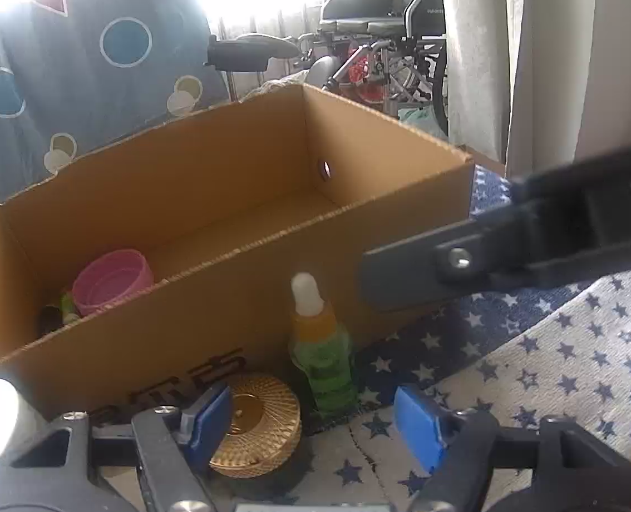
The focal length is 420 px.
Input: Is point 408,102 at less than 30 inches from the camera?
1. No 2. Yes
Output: 1.
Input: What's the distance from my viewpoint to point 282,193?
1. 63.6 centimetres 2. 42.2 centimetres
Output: 2.
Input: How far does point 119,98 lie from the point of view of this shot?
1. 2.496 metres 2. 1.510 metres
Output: 2.
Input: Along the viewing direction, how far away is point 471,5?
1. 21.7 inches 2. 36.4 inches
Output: 2.
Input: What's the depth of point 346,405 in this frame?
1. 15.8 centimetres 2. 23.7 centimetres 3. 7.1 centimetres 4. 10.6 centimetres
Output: 2.
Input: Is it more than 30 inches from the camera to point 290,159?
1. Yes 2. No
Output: 2.
